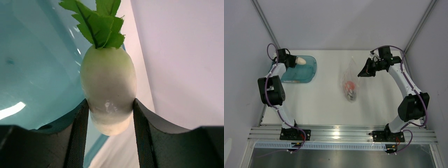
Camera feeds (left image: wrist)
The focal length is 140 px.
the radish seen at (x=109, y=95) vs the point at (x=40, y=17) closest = radish seen at (x=109, y=95)
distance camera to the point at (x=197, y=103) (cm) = 45.5
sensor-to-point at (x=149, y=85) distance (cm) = 54.3
